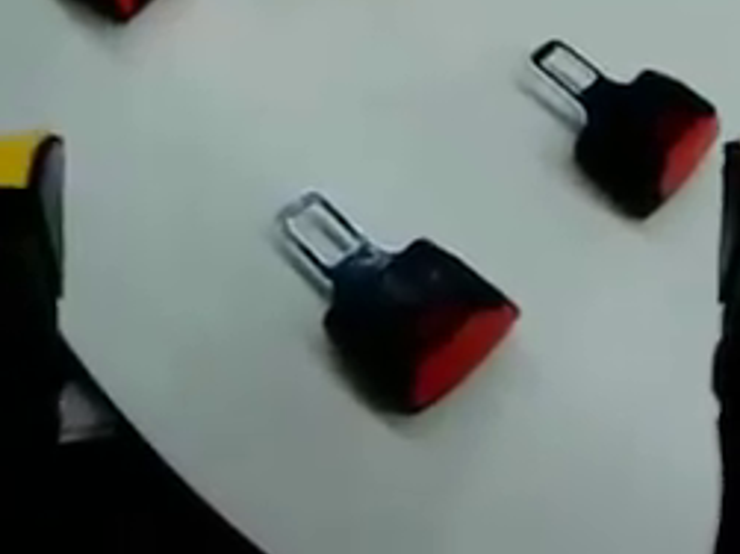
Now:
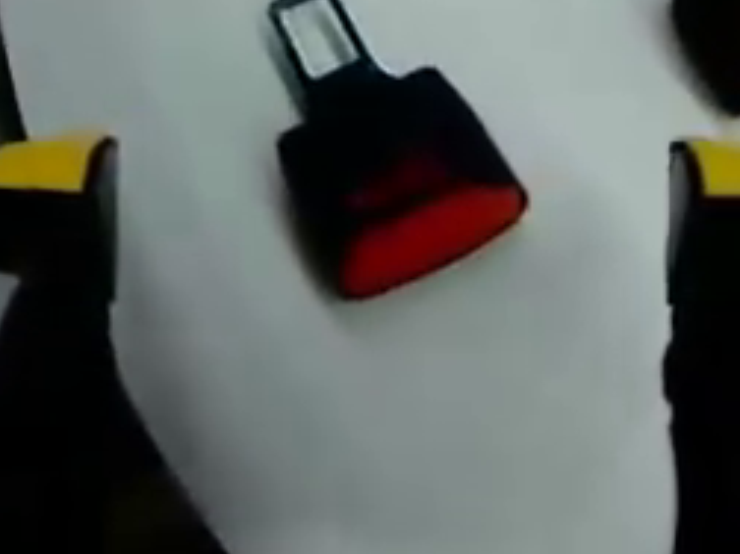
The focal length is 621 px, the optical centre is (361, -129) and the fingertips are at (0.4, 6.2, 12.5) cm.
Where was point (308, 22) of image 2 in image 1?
[310, 225]
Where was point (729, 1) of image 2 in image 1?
[620, 139]
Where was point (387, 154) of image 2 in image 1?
[412, 303]
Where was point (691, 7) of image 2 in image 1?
[590, 151]
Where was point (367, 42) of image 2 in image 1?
[362, 232]
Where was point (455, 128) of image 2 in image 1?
[454, 275]
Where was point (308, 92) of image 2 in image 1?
[329, 278]
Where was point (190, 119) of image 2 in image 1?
[230, 324]
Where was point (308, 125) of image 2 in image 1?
[337, 302]
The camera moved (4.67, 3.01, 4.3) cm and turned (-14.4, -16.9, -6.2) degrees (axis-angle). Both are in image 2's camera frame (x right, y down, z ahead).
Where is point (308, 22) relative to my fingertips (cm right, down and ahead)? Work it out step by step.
Match in image 1: (310, 225)
Lens distortion: too large to triangulate
Depth ~ 18.4 cm
Right of the camera = (x - centre x) * depth / focal length = (308 - 361) * 18.4 / 621 = -1.6 cm
Down from the camera = (y - centre y) * depth / focal length = (22 - (-129)) * 18.4 / 621 = 4.5 cm
Offset = (right, down, depth) - fingertips = (-1.6, 4.5, 18.4) - (0.4, 6.2, 12.5) = (-2.0, -1.7, 5.9) cm
Is that point where the fingertips would close? no
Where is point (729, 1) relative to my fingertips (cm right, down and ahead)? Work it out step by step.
Match in image 1: (620, 139)
Lens distortion: too large to triangulate
Depth ~ 14.3 cm
Right of the camera ~ 9.9 cm
Down from the camera ~ 3.5 cm
Offset = (right, down, depth) - fingertips = (9.9, 3.5, 14.3) - (0.4, 6.2, 12.5) = (9.5, -2.7, 1.8) cm
Is that point where the fingertips would close? no
